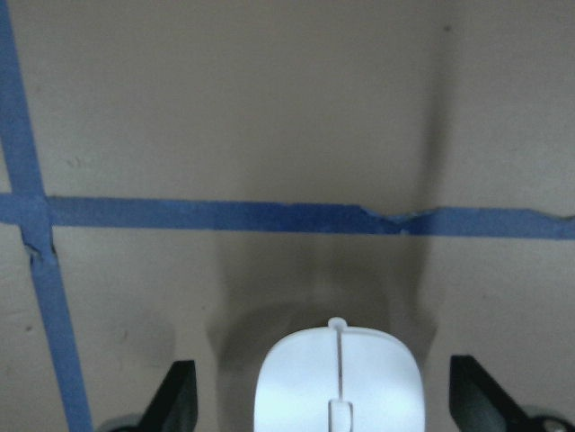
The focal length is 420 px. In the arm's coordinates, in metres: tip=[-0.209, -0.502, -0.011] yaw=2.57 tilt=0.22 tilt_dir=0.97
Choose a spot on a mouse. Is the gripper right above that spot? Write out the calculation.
Mouse: pixel (338, 377)
Going straight down, the gripper lands at: (320, 366)
Error right in the image ≈ 0.004 m
Error up in the image ≈ 0.016 m (as if seen from straight overhead; perspective puts the point's pixel below the landing spot)
Image right, in the arm's axes = (cos(yaw), sin(yaw)) = (cos(2.57), sin(2.57)) = (-0.841, 0.541)
Image up, in the arm's axes = (-sin(yaw), cos(yaw)) = (-0.541, -0.841)
Move = error right · image right + error up · image up = 0.004 · (-0.841, 0.541) + 0.016 · (-0.541, -0.841) = (-0.012, -0.011) m
New position = tip + move = (-0.209, -0.502) + (-0.012, -0.011) = (-0.221, -0.513) m
Length of the move = √((-0.012)² + (-0.011)²) = 0.016 m
Lined up (within 0.02 m)? 0.016 < 0.02, so yes
